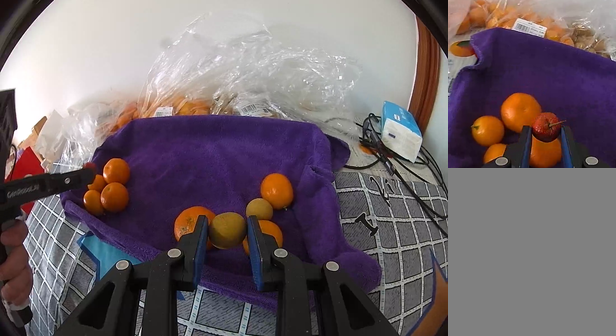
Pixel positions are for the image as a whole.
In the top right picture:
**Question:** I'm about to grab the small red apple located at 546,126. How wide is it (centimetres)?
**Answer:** 2.0 cm

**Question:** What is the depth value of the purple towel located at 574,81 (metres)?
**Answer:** 0.249 m

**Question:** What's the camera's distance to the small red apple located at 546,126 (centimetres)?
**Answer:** 11.0 cm

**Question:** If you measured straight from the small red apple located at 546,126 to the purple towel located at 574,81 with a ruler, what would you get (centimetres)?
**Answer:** 15.1 cm

